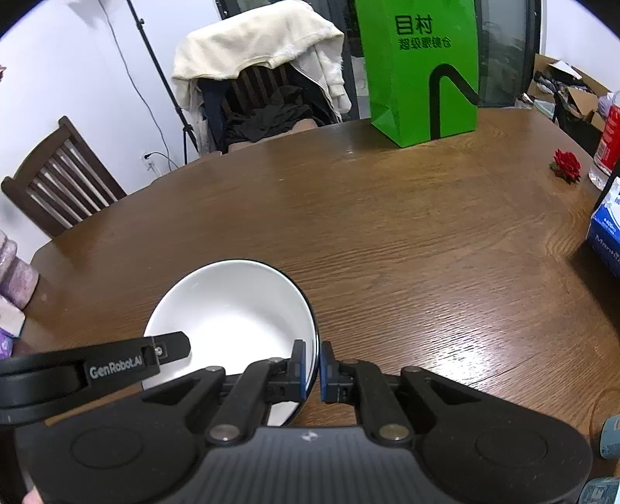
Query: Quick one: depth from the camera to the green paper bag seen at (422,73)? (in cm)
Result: 30.2 cm
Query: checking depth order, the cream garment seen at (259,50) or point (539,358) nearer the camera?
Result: point (539,358)
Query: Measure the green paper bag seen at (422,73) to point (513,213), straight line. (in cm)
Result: 22.6 cm
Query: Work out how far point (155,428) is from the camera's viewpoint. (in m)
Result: 0.050 m
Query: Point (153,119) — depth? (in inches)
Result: 47.9 in
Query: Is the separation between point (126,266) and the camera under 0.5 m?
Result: yes
